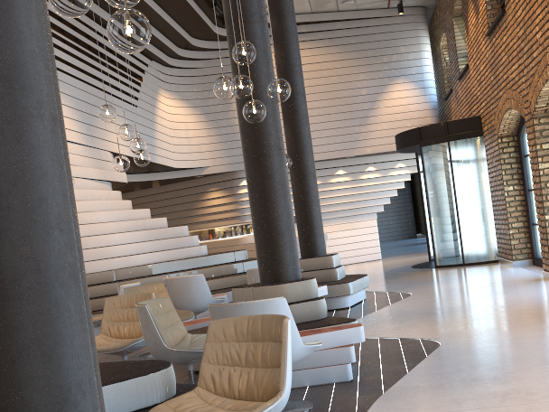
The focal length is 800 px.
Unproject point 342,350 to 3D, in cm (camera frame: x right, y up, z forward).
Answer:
(50, -106, 581)

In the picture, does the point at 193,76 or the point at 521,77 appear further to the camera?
the point at 193,76

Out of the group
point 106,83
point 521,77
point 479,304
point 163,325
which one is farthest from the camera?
point 106,83

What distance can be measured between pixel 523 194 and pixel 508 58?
268 cm

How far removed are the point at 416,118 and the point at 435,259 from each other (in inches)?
208

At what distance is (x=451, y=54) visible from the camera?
18261 millimetres

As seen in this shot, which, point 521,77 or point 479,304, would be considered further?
point 521,77

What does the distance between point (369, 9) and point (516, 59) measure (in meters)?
8.86

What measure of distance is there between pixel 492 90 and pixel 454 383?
30.0 feet

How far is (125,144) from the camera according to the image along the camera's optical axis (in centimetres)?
1475

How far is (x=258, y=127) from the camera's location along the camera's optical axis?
6.95 metres

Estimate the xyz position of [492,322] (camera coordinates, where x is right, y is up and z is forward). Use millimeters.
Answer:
(2120, -1129, 7680)

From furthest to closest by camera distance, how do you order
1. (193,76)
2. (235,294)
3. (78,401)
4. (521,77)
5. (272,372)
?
(193,76) > (521,77) > (235,294) > (272,372) > (78,401)

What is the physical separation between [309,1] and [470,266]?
7.18 m

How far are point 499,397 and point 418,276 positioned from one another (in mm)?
9485

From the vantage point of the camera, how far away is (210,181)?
19.9 m

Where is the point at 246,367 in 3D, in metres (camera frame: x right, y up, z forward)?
(-0.14, -0.80, 3.93)

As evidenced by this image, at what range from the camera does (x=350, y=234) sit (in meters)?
21.0

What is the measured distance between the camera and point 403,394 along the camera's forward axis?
16.7 ft

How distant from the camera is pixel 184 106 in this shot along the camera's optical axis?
747 inches

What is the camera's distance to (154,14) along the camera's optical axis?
51.2 ft

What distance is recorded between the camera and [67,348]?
1687mm

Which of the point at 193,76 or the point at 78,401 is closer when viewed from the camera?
the point at 78,401
